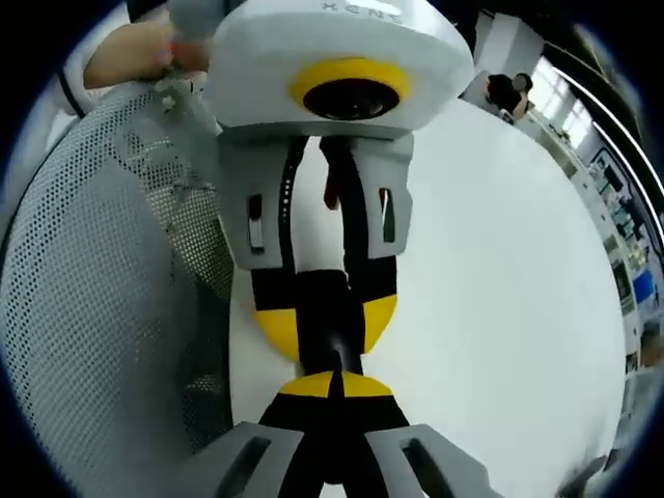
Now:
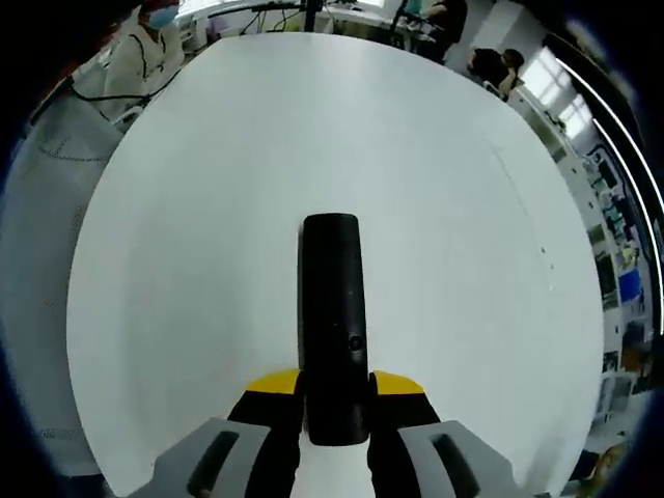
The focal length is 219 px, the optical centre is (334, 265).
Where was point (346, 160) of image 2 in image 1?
[501, 242]
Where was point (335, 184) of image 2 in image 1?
[503, 264]
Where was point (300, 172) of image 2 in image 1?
[485, 255]
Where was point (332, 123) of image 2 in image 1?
[480, 205]
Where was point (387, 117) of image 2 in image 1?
[500, 195]
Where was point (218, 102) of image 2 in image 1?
hidden
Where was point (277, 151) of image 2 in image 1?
[465, 234]
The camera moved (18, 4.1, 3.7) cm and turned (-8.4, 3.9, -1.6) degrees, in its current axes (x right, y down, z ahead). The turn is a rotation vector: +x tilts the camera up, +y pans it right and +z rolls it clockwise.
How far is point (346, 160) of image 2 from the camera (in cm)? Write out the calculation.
In image 1: (501, 242)
Lens distortion: too large to triangulate
Estimated depth: about 18.1 cm
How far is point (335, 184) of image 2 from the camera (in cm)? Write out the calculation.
In image 1: (503, 264)
Lens distortion: too large to triangulate
Estimated depth: about 17.1 cm
